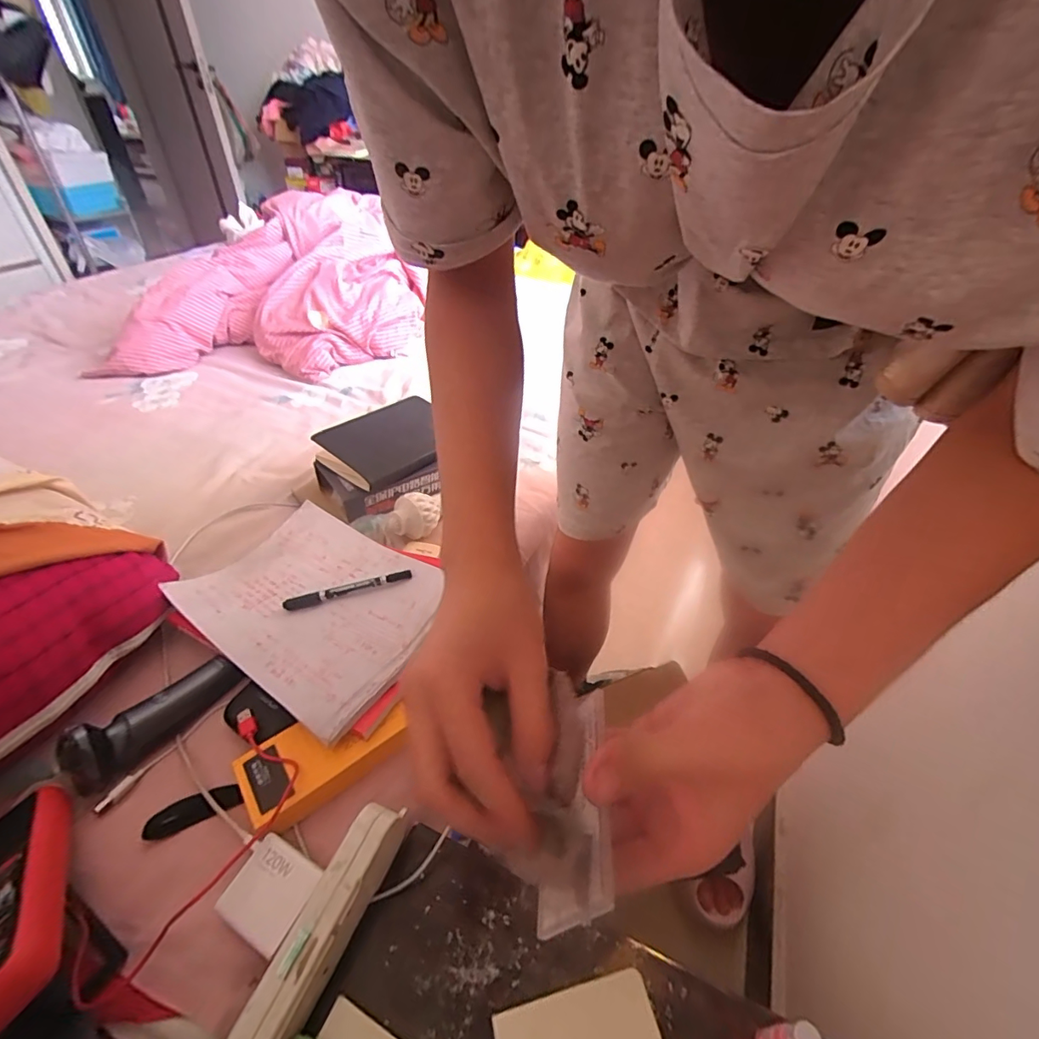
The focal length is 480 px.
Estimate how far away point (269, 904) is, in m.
0.352
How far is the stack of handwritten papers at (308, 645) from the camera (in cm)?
55.5
